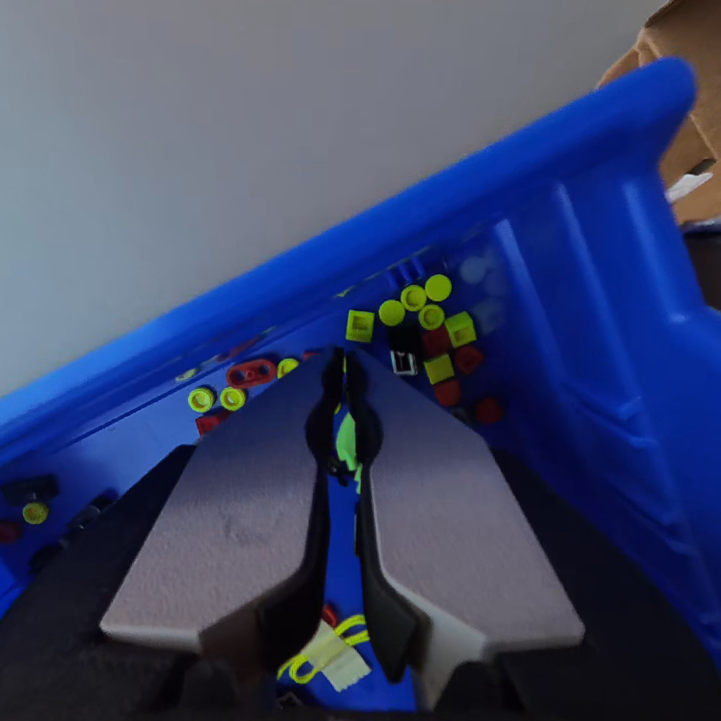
is the spot at pixel (449, 597) behind the spot at pixel (300, 368) depth-wise
Answer yes or no.
=> No.
I'm trying to figure out if the spot at pixel (648, 186) or the spot at pixel (434, 24) is closer to the camera. Which? Answer in a sentence.
=> That's the spot at pixel (648, 186).
what is distance between the spot at pixel (360, 323) and the spot at pixel (242, 337)
Tell me briefly.
=> Roughly 92 millimetres.
